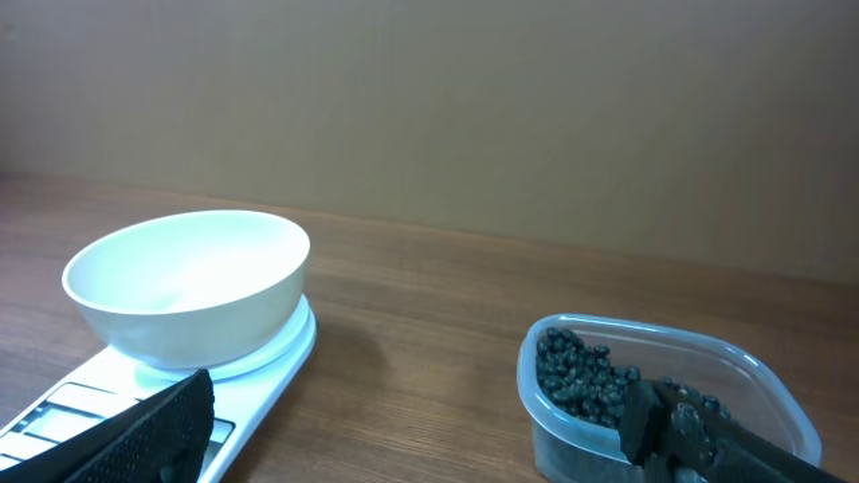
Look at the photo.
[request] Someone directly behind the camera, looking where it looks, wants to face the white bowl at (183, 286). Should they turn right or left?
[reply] left
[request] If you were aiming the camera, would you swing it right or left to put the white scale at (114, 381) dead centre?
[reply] left
